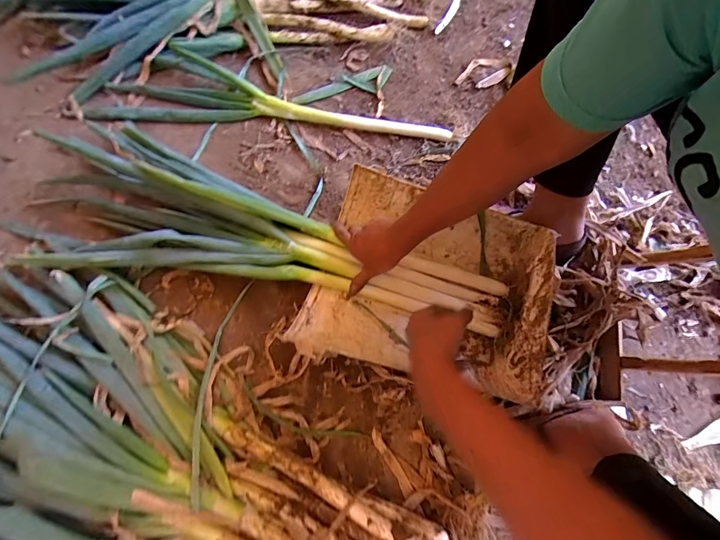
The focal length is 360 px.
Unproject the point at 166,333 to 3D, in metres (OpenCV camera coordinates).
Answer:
(-0.308, 0.101, 0.569)

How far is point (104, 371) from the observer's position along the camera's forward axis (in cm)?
50.2

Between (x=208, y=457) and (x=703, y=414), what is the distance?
0.747 m

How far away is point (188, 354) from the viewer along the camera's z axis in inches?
22.45

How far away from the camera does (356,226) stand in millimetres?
621

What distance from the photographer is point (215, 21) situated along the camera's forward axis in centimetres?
73.6

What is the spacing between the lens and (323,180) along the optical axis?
0.676 m

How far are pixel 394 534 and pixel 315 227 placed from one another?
0.453m

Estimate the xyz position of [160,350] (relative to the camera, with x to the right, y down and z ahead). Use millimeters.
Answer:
(-303, 123, 543)

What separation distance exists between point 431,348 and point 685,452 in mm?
497

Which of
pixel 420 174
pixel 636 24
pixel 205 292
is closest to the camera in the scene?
pixel 636 24

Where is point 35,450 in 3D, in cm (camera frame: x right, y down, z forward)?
(-40.0, 22.3, 44.1)

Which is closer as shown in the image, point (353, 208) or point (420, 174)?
point (353, 208)

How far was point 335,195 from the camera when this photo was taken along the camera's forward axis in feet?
2.206

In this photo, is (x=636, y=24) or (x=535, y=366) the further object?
(x=535, y=366)

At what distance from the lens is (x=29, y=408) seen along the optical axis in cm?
46.8

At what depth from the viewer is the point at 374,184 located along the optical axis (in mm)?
593

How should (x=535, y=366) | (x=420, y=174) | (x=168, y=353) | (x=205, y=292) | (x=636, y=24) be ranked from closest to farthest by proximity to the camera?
(x=636, y=24) → (x=535, y=366) → (x=168, y=353) → (x=205, y=292) → (x=420, y=174)

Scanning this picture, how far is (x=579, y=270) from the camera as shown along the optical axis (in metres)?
0.564

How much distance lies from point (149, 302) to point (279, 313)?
0.210m

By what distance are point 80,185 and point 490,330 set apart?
29.46 inches

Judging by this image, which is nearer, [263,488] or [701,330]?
[263,488]

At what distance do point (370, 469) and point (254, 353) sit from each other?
0.833ft
